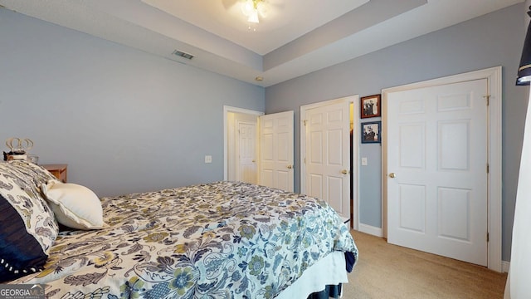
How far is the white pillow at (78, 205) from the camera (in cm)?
101.3
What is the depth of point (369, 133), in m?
2.82
